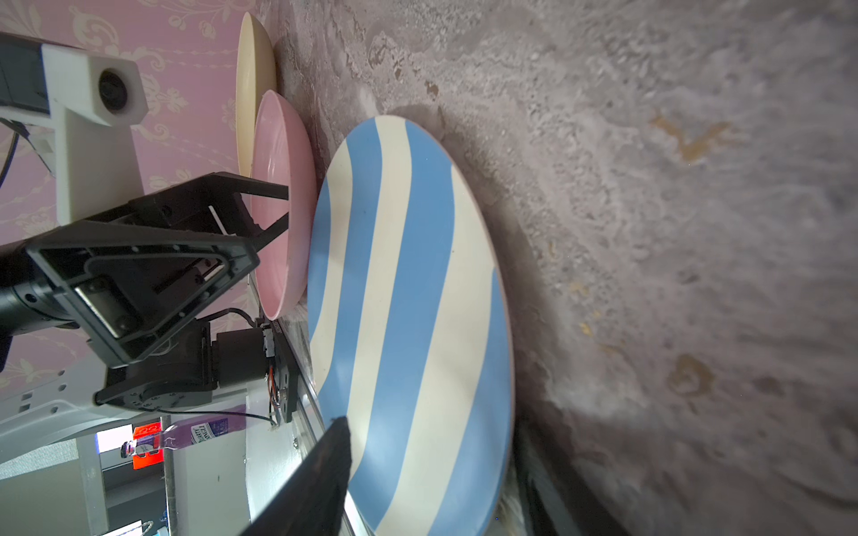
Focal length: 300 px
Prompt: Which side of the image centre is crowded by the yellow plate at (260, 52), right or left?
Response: left

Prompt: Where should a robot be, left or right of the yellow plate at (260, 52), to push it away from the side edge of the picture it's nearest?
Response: left

